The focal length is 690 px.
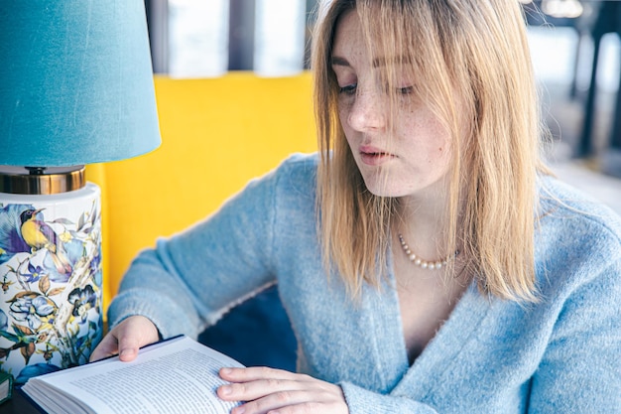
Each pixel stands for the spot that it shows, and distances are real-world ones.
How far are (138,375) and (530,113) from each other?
1.96 ft

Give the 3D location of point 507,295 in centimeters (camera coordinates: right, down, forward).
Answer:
(27, 12, 94)

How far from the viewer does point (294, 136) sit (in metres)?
1.69

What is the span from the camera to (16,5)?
0.72 metres

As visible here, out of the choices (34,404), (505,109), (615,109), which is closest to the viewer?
(34,404)

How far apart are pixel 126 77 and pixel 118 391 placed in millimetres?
350

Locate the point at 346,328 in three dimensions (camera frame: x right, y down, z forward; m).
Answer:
(0.06, 0.19, 1.06)

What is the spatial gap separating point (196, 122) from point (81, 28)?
80cm

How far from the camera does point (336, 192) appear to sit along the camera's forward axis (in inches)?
41.4

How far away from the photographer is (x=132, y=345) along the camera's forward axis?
869mm

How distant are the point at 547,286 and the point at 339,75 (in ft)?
1.33

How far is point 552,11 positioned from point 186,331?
81.8 inches

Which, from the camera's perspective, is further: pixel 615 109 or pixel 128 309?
pixel 615 109

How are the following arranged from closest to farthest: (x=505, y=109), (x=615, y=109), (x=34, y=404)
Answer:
(x=34, y=404) → (x=505, y=109) → (x=615, y=109)

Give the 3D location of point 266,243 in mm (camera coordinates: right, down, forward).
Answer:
(-72, 60, 1130)

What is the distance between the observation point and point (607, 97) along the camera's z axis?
2.53 m

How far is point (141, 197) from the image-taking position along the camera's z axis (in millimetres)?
1505

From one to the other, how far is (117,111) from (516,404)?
676 mm

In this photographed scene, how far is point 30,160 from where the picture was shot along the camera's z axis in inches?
29.1

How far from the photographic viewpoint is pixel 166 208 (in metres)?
1.54

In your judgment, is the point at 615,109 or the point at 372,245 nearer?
the point at 372,245

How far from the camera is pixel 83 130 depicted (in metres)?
0.76

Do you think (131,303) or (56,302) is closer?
(56,302)
